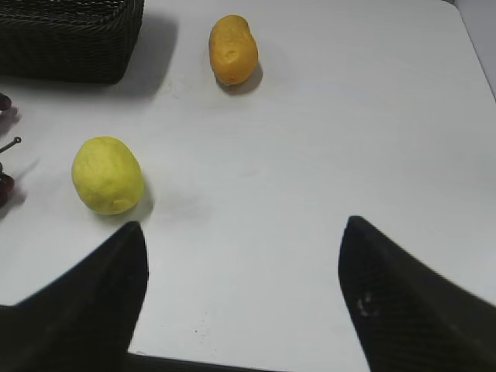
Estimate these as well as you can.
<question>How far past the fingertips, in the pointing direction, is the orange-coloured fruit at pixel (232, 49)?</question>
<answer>37.2 cm forward.</answer>
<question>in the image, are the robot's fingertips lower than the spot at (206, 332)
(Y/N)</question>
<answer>N.</answer>
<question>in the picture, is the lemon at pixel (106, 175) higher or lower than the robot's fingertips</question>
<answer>In the picture, the lemon at pixel (106, 175) appears higher than the robot's fingertips.</answer>
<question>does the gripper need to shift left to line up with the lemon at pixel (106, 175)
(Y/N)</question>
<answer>Y.</answer>
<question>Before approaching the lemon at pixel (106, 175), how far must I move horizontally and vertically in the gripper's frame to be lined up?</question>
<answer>It's 11.6 cm left and 6.5 cm down.</answer>
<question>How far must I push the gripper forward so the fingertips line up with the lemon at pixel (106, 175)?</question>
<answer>I'd say 20.0 cm.</answer>
